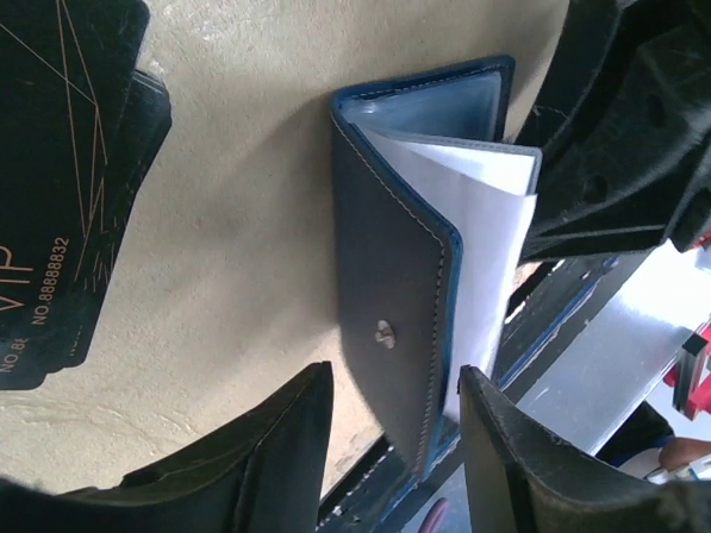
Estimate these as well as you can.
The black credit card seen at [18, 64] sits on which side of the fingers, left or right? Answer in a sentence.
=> In this image, the black credit card seen at [18, 64] sits on the gripper's left.
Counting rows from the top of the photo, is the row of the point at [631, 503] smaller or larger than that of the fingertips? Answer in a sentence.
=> The row number is larger for the point at [631, 503].
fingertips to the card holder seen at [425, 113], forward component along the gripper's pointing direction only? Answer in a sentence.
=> The forward distance from the fingertips along the gripper's axis to the card holder seen at [425, 113] is 81 mm.
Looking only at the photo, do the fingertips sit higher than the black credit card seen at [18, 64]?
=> No.
